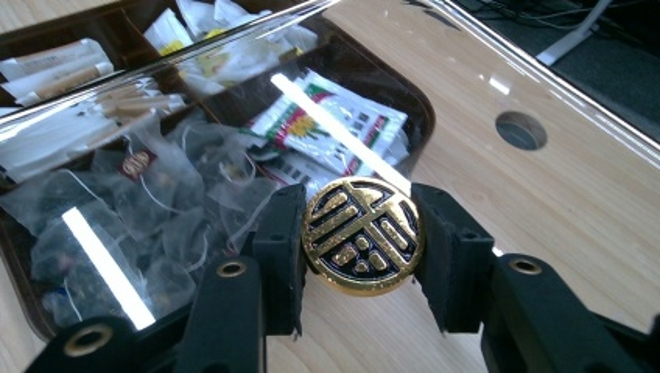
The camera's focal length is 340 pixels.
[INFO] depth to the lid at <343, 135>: 0.223 m
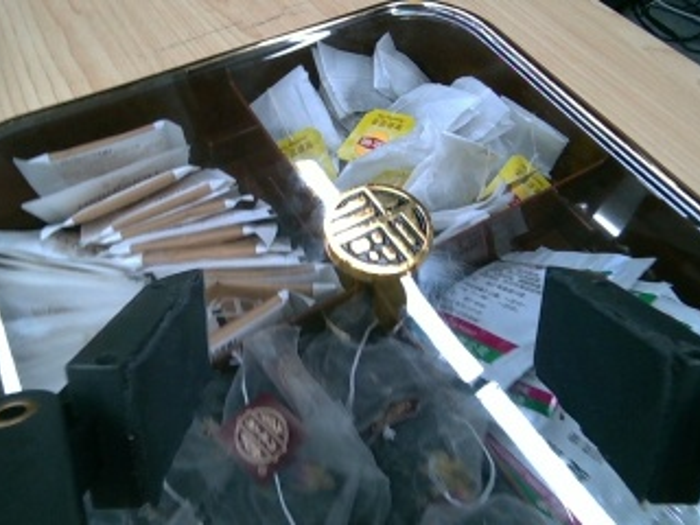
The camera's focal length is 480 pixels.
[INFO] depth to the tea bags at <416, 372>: 0.148 m
